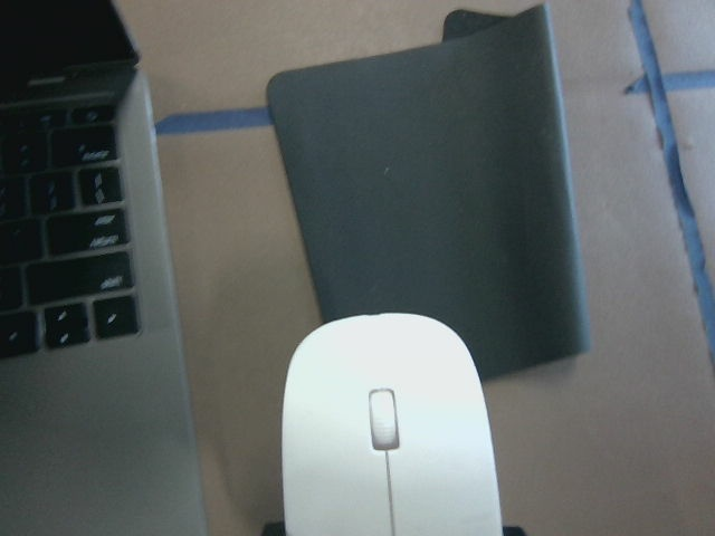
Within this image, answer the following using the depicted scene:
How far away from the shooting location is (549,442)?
24.1cm

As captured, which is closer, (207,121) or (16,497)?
(16,497)

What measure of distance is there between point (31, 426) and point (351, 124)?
0.616 feet

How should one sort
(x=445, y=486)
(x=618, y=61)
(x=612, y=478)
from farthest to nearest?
(x=618, y=61) → (x=612, y=478) → (x=445, y=486)

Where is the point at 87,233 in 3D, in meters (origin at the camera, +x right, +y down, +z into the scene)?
(-0.113, -0.016, 0.218)

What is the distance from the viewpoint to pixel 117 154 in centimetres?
22.5

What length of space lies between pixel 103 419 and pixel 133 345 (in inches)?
1.23

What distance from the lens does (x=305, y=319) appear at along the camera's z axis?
234mm

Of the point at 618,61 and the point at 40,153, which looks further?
the point at 618,61

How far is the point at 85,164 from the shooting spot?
8.76 inches

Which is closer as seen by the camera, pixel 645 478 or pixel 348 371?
pixel 348 371

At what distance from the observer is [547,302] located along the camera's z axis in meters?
0.244

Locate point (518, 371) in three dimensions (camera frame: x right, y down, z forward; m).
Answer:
(0.076, 0.047, 0.245)

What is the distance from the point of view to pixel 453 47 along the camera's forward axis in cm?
26.0

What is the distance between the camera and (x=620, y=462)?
9.61 inches

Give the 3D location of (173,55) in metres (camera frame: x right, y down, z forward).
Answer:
(-0.088, -0.103, 0.247)

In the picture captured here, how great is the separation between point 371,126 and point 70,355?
6.52 inches

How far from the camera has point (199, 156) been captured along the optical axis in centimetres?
24.1

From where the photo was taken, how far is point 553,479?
0.238 meters

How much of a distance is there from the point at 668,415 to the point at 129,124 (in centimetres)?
28.7

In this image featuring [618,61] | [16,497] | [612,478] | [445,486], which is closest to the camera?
[445,486]

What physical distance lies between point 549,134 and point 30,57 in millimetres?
231

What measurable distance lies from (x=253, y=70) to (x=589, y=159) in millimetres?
176
